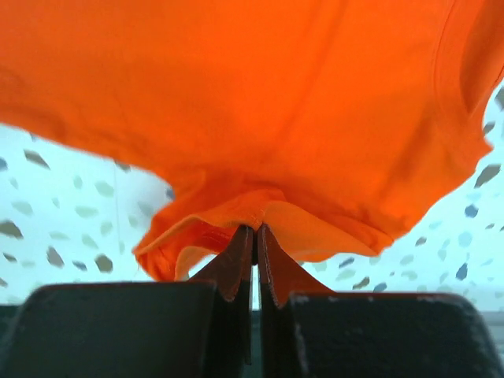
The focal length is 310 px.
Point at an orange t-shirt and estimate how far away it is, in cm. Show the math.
Position in the image: (317, 120)
Endpoints: (52, 139), (483, 139)
Apparent size = 483 - 52 = 431 px
Real size ~ 33.1 cm
Depth = focal length * real size / apparent size = 310 * 33.1 / 431 = 23.8 cm
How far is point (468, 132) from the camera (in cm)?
24.6
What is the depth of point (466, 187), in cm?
27.6
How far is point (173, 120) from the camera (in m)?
0.219
